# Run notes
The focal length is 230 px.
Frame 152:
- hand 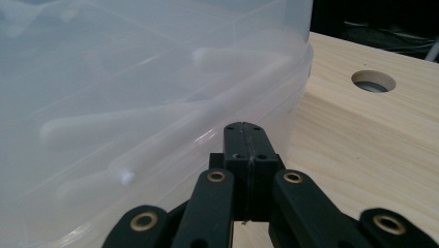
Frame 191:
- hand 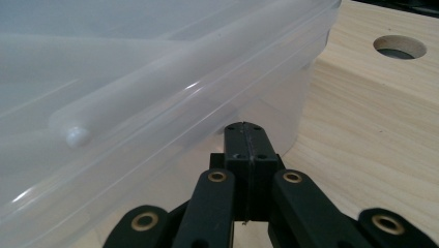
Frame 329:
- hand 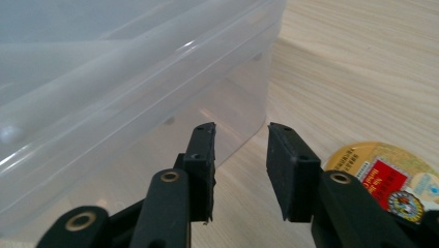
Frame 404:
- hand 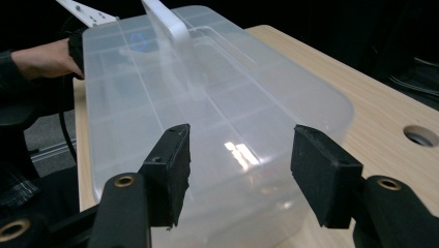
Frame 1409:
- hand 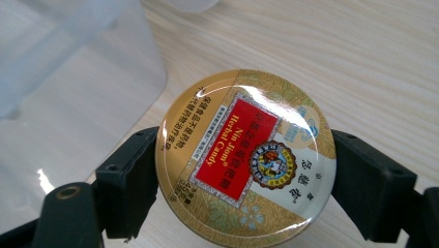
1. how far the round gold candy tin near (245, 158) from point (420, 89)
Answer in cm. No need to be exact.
20
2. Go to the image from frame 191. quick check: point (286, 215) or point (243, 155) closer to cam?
point (286, 215)
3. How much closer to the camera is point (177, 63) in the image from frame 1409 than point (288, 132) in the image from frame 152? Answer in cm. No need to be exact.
4
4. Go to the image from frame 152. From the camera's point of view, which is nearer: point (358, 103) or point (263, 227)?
point (263, 227)
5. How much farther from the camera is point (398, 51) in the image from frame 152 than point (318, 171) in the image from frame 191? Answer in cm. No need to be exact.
129
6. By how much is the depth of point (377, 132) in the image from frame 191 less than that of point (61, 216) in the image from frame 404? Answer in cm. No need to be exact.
18
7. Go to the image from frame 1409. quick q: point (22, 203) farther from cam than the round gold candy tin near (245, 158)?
Yes
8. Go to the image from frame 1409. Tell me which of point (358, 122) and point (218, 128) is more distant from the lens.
point (358, 122)
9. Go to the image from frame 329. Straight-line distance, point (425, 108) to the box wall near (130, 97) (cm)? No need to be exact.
23
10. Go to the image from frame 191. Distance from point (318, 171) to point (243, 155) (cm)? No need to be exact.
11
